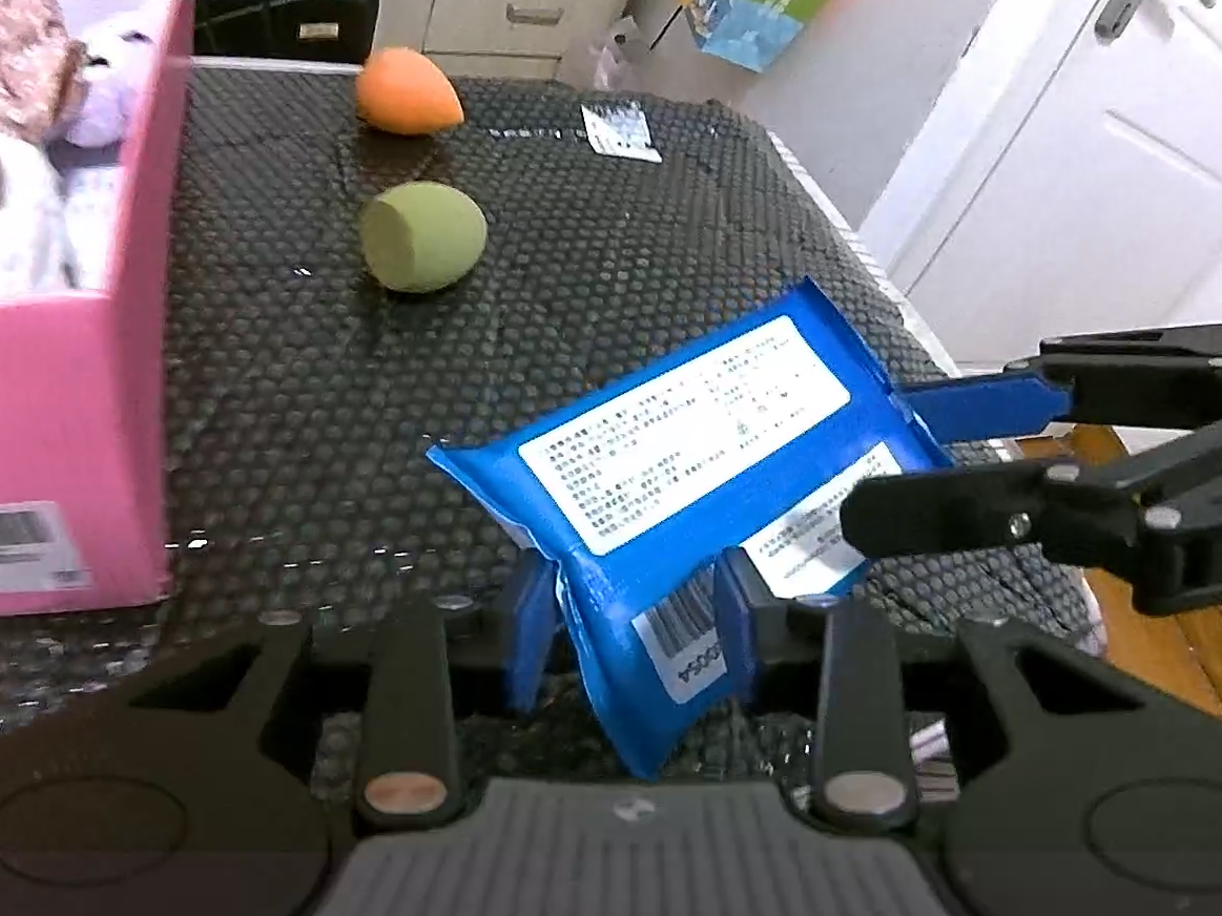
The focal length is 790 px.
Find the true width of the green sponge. 4.6 centimeters
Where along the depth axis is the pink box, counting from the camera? 10.5 centimeters
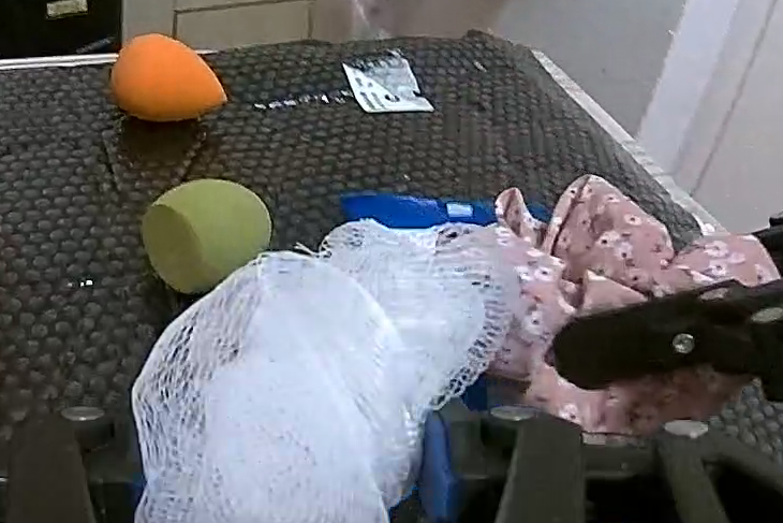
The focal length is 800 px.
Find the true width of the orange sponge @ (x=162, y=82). 5.1 centimeters
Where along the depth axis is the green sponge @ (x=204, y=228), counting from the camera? 27.0 centimeters
